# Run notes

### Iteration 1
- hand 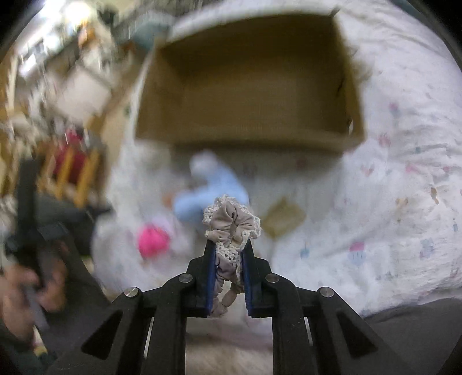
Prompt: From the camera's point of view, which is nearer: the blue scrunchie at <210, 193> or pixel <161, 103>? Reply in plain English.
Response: It's the blue scrunchie at <210, 193>.

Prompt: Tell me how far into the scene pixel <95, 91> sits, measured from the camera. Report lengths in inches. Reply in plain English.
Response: 65.2 in.

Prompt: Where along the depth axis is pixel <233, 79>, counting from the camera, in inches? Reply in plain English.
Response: Depth: 10.3 in.

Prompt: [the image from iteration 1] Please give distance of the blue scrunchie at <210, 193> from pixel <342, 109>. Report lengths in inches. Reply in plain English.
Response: The distance is about 8.9 in.


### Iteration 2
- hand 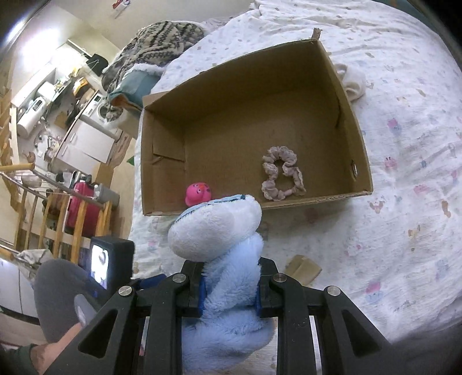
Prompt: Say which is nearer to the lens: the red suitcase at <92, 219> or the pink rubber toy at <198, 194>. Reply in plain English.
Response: The pink rubber toy is closer to the camera.


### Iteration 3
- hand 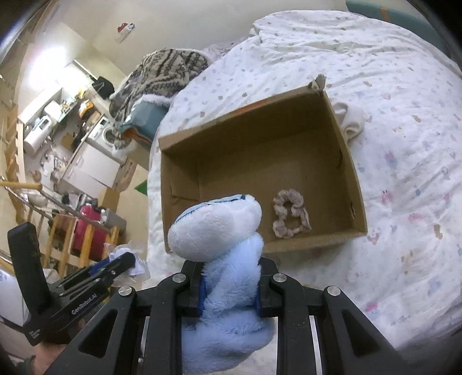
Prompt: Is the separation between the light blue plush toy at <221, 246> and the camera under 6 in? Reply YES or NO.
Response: YES

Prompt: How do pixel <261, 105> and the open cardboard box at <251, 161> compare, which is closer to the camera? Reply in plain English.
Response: Closer: pixel <261, 105>

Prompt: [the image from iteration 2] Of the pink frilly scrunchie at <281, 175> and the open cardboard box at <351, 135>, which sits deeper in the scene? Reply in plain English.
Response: I think the pink frilly scrunchie.

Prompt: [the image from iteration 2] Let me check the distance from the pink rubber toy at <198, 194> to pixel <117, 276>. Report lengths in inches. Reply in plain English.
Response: I'd say 6.7 in.


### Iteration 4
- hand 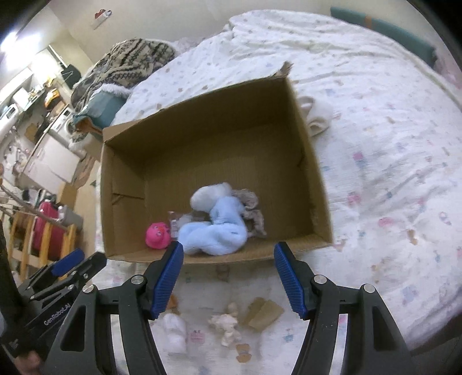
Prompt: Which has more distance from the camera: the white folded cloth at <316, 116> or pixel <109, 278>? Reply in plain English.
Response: Pixel <109, 278> is the farther one.

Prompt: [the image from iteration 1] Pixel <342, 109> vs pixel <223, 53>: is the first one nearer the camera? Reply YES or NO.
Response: YES

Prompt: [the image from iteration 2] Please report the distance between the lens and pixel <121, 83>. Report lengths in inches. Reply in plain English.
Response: I'd estimate 17.0 in.

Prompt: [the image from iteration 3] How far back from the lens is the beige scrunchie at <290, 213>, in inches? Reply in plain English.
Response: 10.7 in or so.

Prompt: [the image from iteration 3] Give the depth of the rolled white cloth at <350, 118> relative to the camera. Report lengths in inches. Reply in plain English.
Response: I'd estimate 9.0 in.

